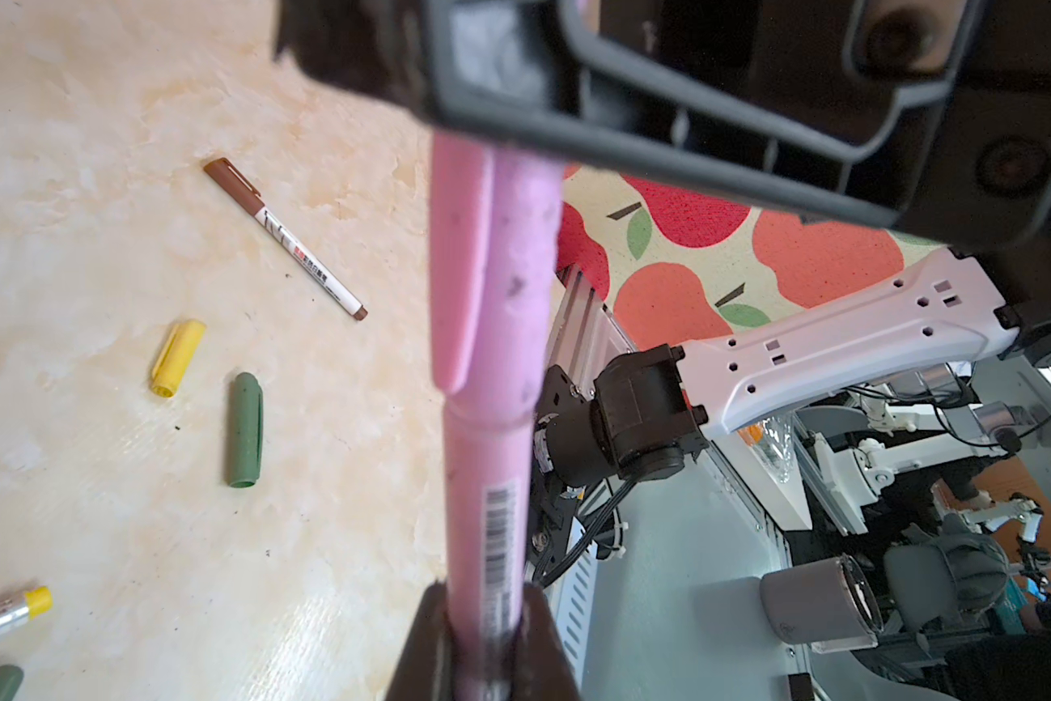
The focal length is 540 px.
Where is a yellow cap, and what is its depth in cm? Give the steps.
Position in the image: (186, 333)
Edges: (157, 394), (193, 320)
Size in pixels = sqrt((193 - 157)^2 + (394 - 320)^2) = 82 px
Actual size: about 4.1 cm
Depth = focal length * actual size / size in pixels = 540 * 4.1 / 82 = 27.0 cm
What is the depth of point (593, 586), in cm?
47.1
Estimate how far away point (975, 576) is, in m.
2.129
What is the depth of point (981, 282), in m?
0.344
